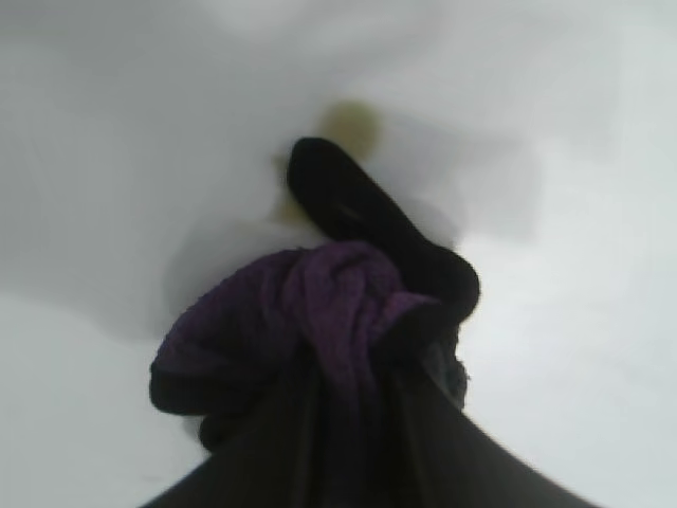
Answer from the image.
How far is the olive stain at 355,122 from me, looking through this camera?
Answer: About 134 mm
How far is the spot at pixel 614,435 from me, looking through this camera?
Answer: About 161 mm
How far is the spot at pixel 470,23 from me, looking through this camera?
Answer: About 129 mm
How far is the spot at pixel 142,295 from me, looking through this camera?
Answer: About 143 mm
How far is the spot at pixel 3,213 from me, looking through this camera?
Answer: About 137 mm
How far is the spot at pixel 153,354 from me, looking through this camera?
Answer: About 148 mm
